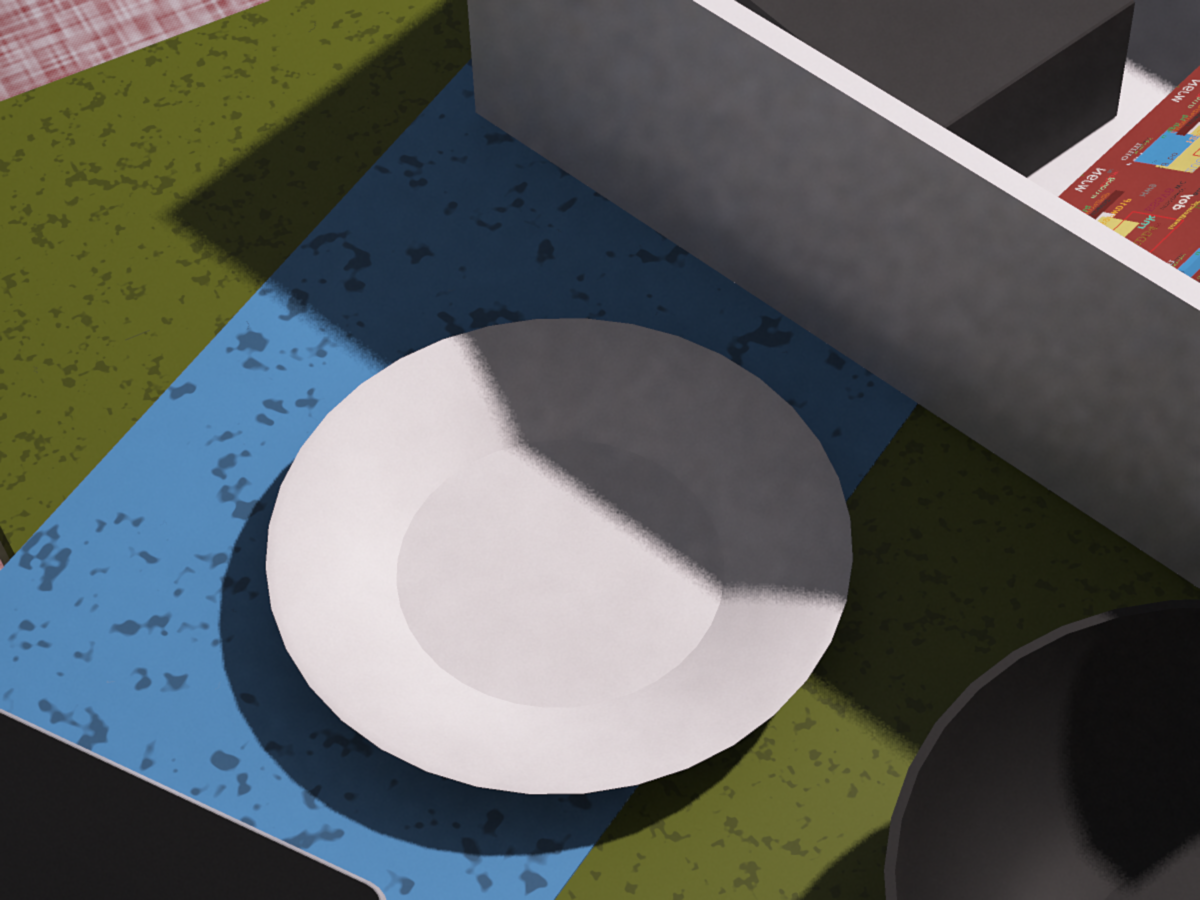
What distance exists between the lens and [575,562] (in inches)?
38.61

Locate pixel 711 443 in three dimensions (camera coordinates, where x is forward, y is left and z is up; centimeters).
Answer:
(100.1, -3.6, 0.2)

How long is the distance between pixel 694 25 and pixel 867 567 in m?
0.18

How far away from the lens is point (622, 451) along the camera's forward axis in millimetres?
1007

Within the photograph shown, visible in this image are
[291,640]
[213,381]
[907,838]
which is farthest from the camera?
[213,381]

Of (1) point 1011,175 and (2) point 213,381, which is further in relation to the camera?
(2) point 213,381

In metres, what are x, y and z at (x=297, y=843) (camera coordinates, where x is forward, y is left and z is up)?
(0.925, 0.090, -0.117)

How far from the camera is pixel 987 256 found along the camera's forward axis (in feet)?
3.10

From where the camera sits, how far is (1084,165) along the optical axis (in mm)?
1081

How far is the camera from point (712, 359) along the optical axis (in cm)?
101.2

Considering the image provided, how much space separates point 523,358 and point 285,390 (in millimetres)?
81

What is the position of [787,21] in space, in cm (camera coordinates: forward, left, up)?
(104.7, -6.3, 14.4)

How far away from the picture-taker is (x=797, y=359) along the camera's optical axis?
3.395ft

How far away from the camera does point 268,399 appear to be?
3.375 ft

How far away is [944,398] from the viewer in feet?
3.31

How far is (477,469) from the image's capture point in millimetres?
1004

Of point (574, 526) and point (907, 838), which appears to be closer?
point (907, 838)

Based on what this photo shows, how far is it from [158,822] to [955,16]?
380mm

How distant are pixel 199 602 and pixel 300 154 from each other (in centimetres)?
19.4

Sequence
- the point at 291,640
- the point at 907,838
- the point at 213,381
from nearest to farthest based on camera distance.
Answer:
the point at 907,838 → the point at 291,640 → the point at 213,381

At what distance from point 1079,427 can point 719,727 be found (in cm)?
15.0

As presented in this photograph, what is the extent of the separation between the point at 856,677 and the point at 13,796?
0.847 feet
